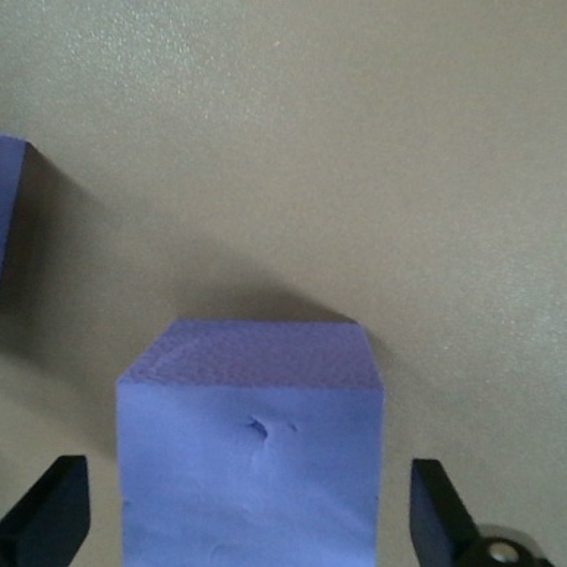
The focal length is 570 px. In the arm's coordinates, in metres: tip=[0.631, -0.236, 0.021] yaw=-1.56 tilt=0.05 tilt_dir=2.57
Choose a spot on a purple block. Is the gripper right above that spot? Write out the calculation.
Purple block: at (248, 421)
Where the gripper would land: (248, 492)
Gap right in the picture: about 0.004 m
Gap up in the picture: about 0.035 m
Picture right, in the arm's axes = (cos(yaw), sin(yaw)) = (cos(-1.56), sin(-1.56)) = (0.011, -1.000)
Picture up, in the arm's axes = (-sin(yaw), cos(yaw)) = (1.000, 0.011)
Move = gap right * picture right + gap up * picture up = 0.004 * (0.011, -1.000) + 0.035 * (1.000, 0.011) = (0.035, -0.004) m
Target = tip + move = (0.631, -0.236) + (0.035, -0.004) = (0.666, -0.240) m
Length of the move = sqrt(0.035^2 + (-0.004)^2) = 0.035 m
Lined up (within 0.02 m)? 0.035 >= 0.02, so no
